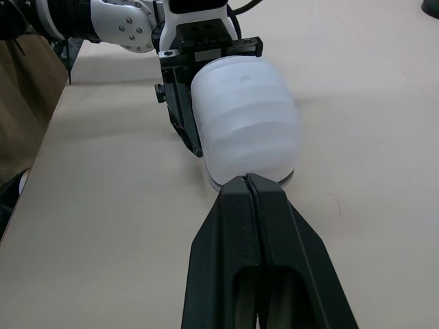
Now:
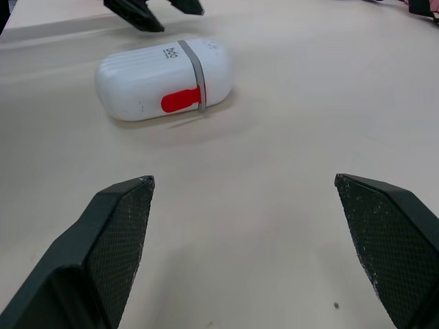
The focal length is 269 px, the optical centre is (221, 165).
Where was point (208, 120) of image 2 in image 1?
hidden
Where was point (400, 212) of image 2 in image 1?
on the gripper
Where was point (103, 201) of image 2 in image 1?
on the gripper
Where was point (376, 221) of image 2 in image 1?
on the gripper
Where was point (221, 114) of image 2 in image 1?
hidden
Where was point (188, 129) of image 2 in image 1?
hidden
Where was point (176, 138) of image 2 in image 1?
hidden
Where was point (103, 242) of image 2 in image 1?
on the gripper
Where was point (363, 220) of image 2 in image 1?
on the gripper
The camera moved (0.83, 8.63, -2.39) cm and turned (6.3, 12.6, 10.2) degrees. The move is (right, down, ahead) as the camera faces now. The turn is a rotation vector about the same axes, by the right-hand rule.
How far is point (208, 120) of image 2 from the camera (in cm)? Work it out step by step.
Match in image 1: hidden, so can't triangulate
Depth by eye: about 22.4 cm
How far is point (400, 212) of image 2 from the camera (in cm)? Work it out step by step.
Match in image 1: it moves with the camera, so can't triangulate
Depth by eye: about 6.7 cm
